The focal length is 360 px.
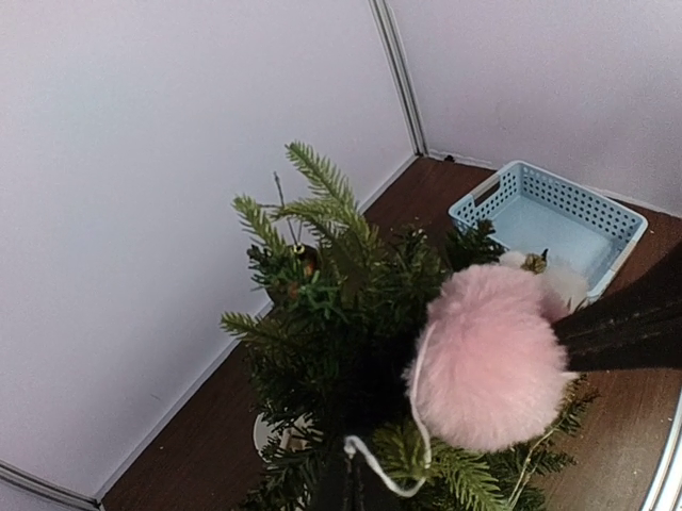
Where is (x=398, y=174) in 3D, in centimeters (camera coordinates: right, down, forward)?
(12.0, -23.3, 87.5)

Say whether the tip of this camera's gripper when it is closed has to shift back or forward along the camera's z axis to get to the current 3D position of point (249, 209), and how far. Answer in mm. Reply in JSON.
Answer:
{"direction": "forward", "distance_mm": 84}

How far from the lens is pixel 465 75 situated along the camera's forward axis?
2.315ft

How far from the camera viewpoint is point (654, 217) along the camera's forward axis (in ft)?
1.722

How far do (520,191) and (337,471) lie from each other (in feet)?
2.388

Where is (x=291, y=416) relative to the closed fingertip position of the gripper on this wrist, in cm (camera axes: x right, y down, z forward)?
(-2.8, 1.5, 5.9)

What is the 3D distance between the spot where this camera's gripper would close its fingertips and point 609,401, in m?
0.462

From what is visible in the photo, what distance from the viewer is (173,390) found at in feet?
2.019

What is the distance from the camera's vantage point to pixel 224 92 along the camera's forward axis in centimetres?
52.7

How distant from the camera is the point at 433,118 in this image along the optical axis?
2.816 feet

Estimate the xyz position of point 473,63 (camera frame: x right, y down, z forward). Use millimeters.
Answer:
(270, -445, 667)

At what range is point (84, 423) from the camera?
0.484 meters

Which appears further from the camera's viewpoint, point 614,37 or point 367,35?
point 367,35

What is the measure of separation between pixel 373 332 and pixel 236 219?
0.536 meters

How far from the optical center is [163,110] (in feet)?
1.525

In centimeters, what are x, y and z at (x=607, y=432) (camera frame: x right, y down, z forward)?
(33.2, 21.4, 34.6)

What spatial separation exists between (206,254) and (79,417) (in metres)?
0.391

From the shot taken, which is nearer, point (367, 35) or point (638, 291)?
point (638, 291)

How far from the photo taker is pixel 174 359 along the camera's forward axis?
0.603 m

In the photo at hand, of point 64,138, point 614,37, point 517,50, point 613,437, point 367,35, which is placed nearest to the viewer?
point 613,437

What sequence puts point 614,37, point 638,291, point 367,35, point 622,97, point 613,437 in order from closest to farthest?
1. point 638,291
2. point 613,437
3. point 614,37
4. point 622,97
5. point 367,35

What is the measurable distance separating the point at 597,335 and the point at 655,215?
0.721 metres

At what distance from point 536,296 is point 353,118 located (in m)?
0.743

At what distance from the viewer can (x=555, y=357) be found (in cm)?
8.1

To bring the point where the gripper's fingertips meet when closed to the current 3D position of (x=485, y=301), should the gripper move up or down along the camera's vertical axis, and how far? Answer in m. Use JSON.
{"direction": "up", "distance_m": 0.043}

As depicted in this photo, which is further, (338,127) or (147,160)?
(338,127)

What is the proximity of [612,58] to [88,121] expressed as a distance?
86.6 centimetres
